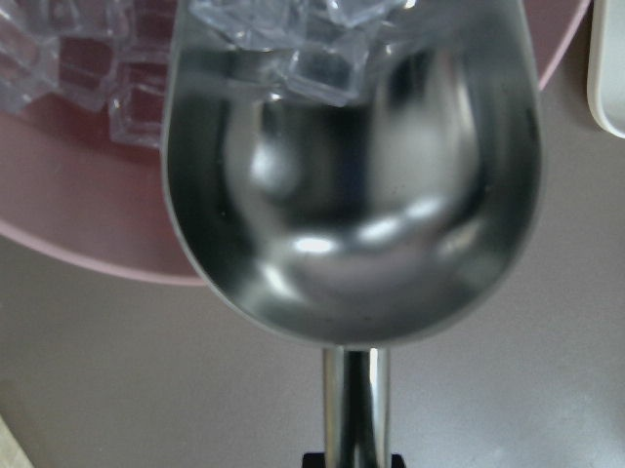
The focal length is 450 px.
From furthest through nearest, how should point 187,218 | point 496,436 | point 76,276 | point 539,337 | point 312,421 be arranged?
1. point 496,436
2. point 539,337
3. point 312,421
4. point 76,276
5. point 187,218

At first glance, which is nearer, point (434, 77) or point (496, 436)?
point (434, 77)

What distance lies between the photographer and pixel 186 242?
11.5cm

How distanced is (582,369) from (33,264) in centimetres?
36.3

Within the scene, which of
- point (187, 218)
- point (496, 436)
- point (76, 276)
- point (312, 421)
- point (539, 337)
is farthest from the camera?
point (496, 436)

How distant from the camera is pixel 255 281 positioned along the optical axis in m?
0.12

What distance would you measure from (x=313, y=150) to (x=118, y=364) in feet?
0.59

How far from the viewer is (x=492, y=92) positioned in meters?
0.13

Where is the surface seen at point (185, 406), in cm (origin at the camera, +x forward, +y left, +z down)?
(26.3, 7.5, 10.1)

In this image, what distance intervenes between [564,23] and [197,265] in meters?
0.14

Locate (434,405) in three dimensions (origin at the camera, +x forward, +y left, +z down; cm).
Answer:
(31.1, -8.3, 11.9)

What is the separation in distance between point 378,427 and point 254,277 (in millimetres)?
47

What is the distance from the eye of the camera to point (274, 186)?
0.419 feet

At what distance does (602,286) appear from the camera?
307mm

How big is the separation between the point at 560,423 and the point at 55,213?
38.0 cm

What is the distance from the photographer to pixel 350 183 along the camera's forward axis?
0.13 metres

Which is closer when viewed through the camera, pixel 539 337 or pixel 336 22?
pixel 336 22

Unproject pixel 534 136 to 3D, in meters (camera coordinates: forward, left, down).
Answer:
(0.125, -0.061, -0.026)

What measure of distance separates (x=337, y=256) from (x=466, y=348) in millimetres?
212

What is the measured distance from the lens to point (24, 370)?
231 mm

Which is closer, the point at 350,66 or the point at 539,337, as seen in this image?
the point at 350,66

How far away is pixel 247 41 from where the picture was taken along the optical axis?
0.13 meters

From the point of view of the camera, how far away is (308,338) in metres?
0.11
